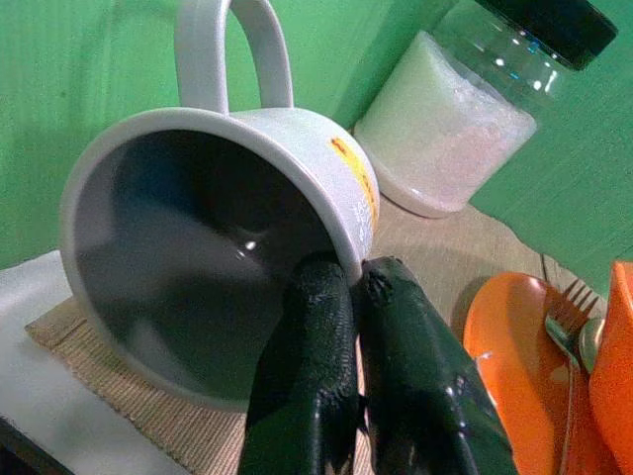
Q1. Depth estimate for pixel column 123, row 195, please. Report lengths in millimetres. No need to be exact.
A1. 115 millimeters.

Q2. Depth estimate for pixel column 581, row 268, please. Report lengths in millimetres. No need to be exact.
A2. 381 millimeters.

Q3. Depth estimate for pixel column 502, row 99, please. Report lengths in millimetres. No need to be exact.
A3. 267 millimeters.

Q4. Depth estimate for pixel column 431, row 52, please. Report lengths in millimetres. No need to be exact.
A4. 279 millimeters.

Q5. Depth estimate for pixel column 424, row 179, please. Report lengths in millimetres. No need to be exact.
A5. 291 millimeters.

Q6. Depth estimate for pixel column 78, row 99, please. Report lengths in millimetres. No need to be exact.
A6. 136 millimeters.

